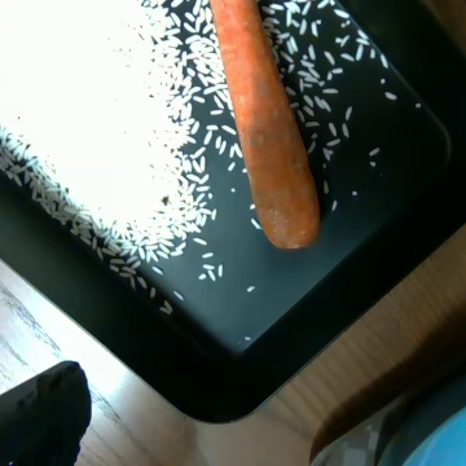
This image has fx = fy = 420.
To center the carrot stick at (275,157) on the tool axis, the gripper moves 2 millimeters left and 23 millimeters up.
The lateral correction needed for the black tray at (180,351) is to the left.
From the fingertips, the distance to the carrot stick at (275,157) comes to 107 millimeters.
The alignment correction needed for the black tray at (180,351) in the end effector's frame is 50 millimeters left and 74 millimeters down.
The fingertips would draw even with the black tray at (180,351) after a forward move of 93 millimeters.
